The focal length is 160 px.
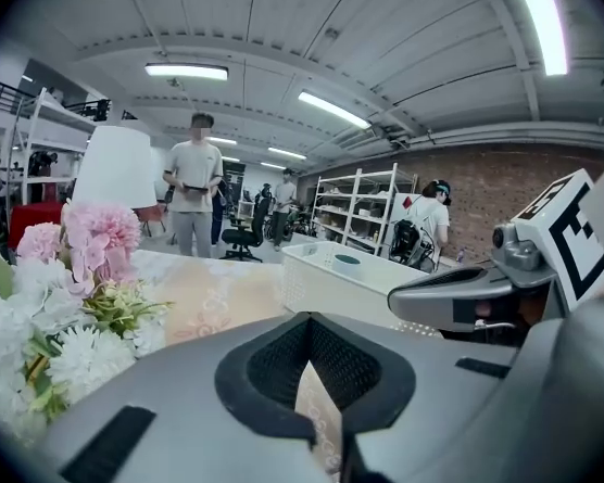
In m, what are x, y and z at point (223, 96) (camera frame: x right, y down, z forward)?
(-1.579, -2.839, 2.379)

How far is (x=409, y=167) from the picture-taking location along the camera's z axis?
2.669 metres

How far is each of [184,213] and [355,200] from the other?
3049 mm

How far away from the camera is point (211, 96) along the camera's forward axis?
234.9 centimetres

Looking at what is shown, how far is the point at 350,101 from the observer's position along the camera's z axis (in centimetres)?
213.9

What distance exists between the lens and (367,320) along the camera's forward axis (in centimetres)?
26.4

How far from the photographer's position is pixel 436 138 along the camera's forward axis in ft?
6.182

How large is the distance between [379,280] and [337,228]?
3520 millimetres

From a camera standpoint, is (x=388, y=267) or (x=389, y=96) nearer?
(x=388, y=267)

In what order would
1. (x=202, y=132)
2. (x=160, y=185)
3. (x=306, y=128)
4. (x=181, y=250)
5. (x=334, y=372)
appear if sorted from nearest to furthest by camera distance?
(x=334, y=372) → (x=202, y=132) → (x=181, y=250) → (x=306, y=128) → (x=160, y=185)

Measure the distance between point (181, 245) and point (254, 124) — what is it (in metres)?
3.755

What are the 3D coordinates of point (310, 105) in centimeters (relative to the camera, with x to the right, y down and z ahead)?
(13.8, -254.9, 252.1)

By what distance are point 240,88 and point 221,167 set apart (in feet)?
6.851

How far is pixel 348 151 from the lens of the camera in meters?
3.779

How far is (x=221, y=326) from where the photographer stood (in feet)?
0.942

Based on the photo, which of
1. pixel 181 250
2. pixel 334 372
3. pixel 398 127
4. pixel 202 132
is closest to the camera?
pixel 334 372

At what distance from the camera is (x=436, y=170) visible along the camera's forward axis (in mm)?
2165

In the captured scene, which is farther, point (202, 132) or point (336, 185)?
point (336, 185)

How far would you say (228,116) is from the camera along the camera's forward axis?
3212 mm

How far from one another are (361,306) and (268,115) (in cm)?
416.2

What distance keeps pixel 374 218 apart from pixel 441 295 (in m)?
2.954

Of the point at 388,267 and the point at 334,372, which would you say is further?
the point at 388,267

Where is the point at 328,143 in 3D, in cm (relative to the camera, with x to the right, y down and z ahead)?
(68.6, -255.2, 383.5)
